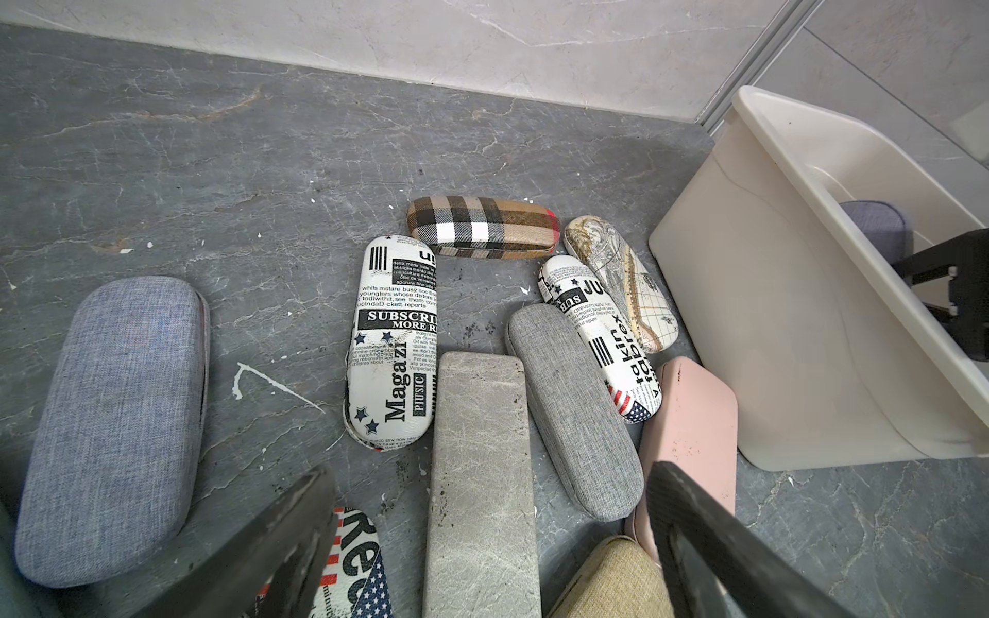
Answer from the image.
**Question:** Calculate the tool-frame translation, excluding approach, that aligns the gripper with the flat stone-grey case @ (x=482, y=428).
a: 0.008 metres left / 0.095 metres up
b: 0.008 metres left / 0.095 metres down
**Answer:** b: 0.008 metres left / 0.095 metres down

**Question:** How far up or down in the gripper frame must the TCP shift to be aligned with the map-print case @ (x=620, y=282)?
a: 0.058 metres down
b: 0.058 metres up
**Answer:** a: 0.058 metres down

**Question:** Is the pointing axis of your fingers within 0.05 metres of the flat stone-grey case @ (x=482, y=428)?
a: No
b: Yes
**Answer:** a: No

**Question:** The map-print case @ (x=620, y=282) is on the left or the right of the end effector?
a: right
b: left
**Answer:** a: right

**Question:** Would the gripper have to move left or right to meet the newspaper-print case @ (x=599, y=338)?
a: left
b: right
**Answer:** b: right

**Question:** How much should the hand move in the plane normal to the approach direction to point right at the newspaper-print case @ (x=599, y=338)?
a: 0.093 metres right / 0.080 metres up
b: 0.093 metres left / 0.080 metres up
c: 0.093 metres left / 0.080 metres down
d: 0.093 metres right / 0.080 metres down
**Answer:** d: 0.093 metres right / 0.080 metres down

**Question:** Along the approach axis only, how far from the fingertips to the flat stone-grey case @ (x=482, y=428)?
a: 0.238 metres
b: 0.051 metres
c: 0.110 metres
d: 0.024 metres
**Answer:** c: 0.110 metres

